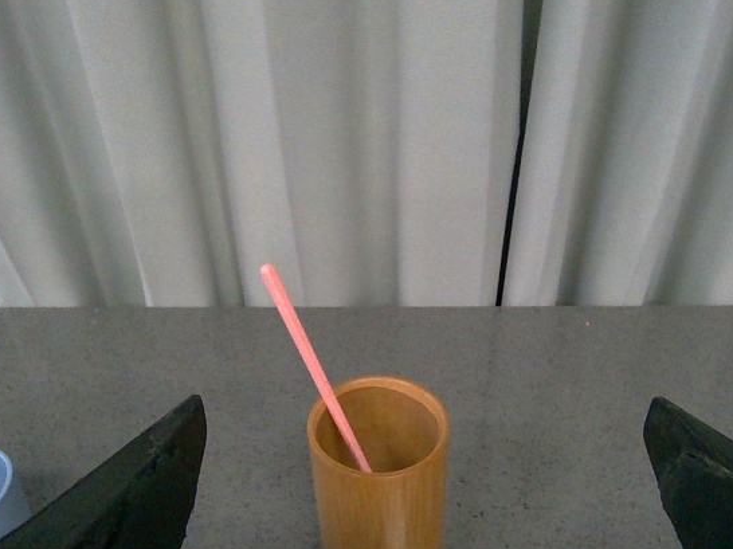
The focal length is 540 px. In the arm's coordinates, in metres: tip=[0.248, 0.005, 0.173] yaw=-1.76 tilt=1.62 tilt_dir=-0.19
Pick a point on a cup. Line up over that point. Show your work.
Cup: at (380, 518)
Where the gripper would land: below the image
Offset right in the image: about -0.007 m
Offset up in the image: about 0.124 m
Image right, in the arm's axes = (cos(yaw), sin(yaw)) = (cos(-1.76), sin(-1.76)) = (-0.188, -0.982)
Image up, in the arm's axes = (-sin(yaw), cos(yaw)) = (0.982, -0.188)
Move = offset right * image right + offset up * image up = -0.007 * (-0.188, -0.982) + 0.124 * (0.982, -0.188) = (0.123, -0.016) m
Target = tip + move = (0.248, 0.005) + (0.123, -0.016) = (0.371, -0.011) m
Length of the move = sqrt(0.123^2 + (-0.016)^2) = 0.124 m
Lined up already (within 0.02 m)? 0.124 >= 0.02, so no
